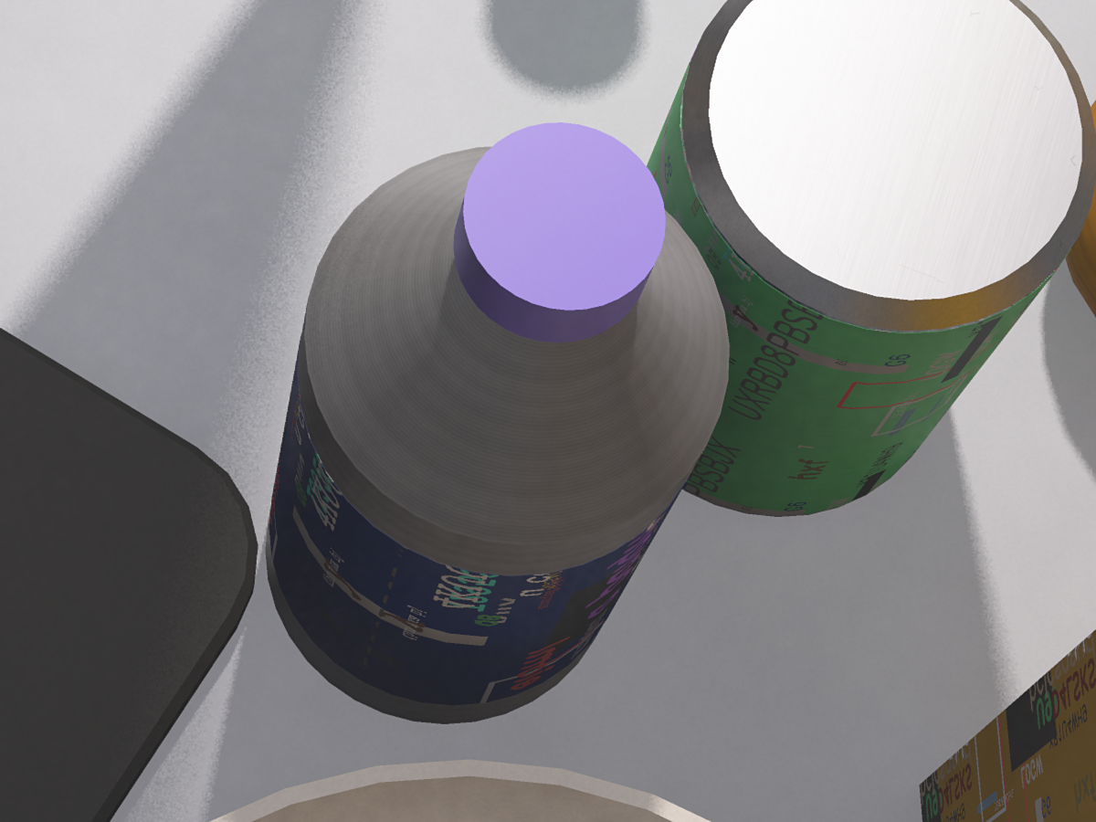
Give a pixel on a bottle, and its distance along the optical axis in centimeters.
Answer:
[489,421], 46.2 centimeters

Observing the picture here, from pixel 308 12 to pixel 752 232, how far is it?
0.524ft

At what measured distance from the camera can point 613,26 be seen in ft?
2.102

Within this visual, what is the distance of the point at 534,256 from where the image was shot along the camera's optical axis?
438 millimetres

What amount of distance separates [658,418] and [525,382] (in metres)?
0.027

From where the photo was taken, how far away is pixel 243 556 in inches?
22.78

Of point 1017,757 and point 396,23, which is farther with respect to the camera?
point 396,23

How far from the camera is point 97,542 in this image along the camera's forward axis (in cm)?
57.5

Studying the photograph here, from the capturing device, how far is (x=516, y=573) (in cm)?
49.0

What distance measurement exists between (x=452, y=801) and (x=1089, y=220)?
0.175 m

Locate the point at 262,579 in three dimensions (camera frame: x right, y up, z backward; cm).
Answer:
(-5.6, -3.3, -58.8)

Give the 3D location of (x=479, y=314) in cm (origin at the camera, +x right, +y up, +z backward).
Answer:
(-1.0, 1.5, -45.3)

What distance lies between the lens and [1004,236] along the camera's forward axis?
0.513 m

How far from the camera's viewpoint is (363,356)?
1.544 feet

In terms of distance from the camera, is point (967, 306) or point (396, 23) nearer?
point (967, 306)

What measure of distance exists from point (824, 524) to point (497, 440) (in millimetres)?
160

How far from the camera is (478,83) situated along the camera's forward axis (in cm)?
63.2

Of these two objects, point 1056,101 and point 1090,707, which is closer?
point 1090,707
